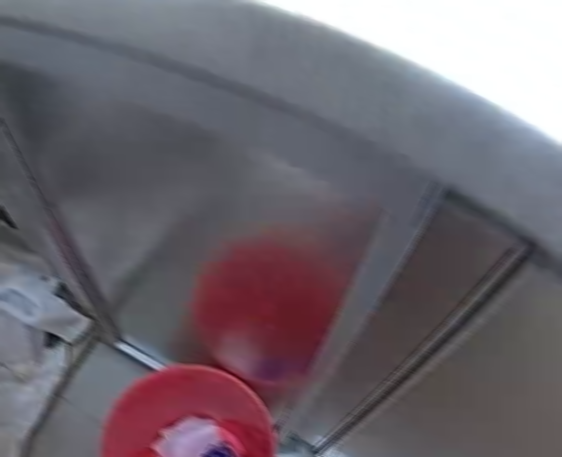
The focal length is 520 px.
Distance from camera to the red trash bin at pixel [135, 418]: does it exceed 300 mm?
Yes
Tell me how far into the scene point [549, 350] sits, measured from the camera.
230 mm or so.
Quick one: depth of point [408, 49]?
Around 148 mm.
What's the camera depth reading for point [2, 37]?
Roughly 233 mm from the viewpoint.
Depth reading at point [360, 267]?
The camera is 275 mm from point [360, 267].
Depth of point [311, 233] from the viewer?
Close to 275 mm.
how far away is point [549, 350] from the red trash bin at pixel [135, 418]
roughly 562 mm
